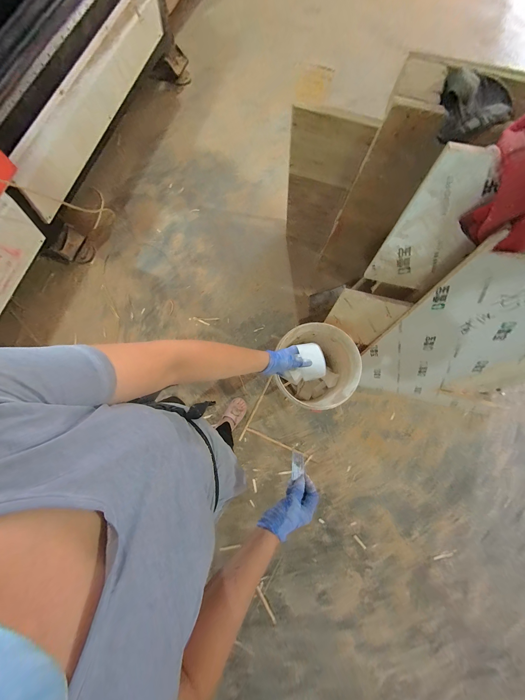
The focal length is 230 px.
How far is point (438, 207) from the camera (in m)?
0.556
